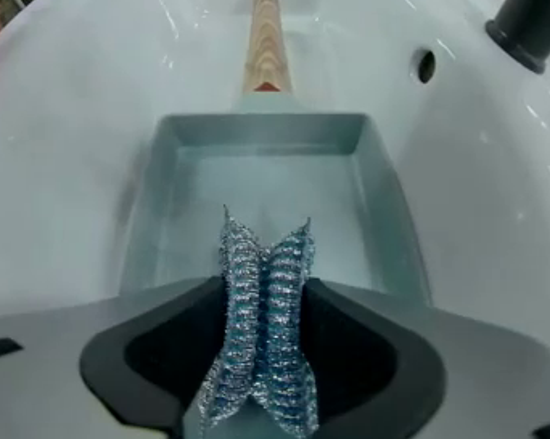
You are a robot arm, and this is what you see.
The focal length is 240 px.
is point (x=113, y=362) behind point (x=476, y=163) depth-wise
no
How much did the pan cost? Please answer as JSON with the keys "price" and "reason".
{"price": null, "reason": "The photo doesn't show what the pan cost, so I can't tell."}
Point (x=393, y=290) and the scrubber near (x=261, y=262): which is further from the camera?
point (x=393, y=290)
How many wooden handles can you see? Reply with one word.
One
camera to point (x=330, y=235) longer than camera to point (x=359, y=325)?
yes
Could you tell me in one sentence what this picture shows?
A black gripper holds a shiny silvery-blue scrubber over a square, grey-green pan with a wooden handle, which sits in a white sink.
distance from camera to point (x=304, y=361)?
0.103 metres
